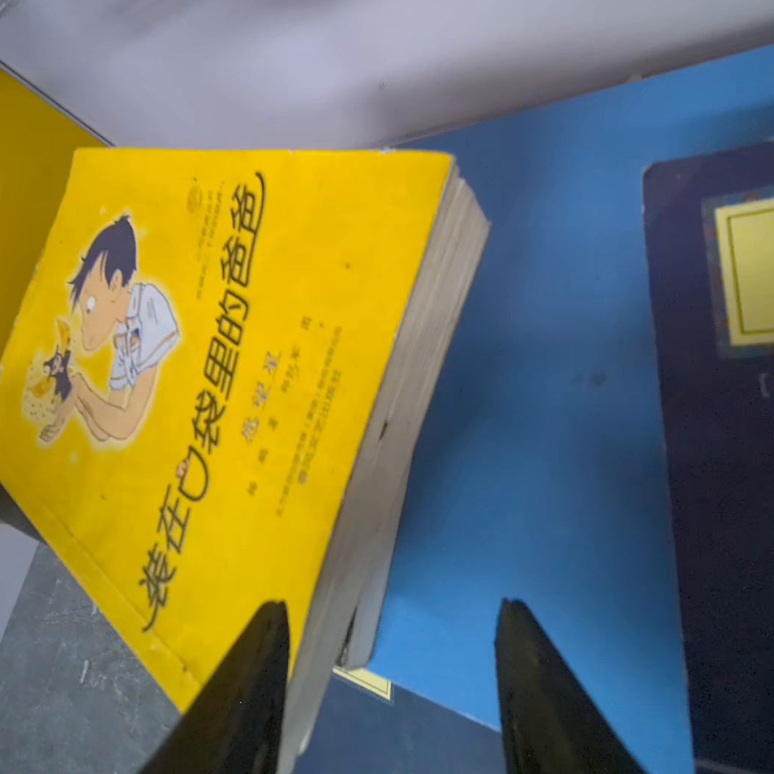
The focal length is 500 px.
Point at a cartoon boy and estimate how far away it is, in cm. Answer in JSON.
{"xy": [124, 308], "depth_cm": 18.5}
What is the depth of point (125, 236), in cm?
19.5
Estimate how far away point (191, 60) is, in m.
0.451
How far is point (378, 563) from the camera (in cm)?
16.0
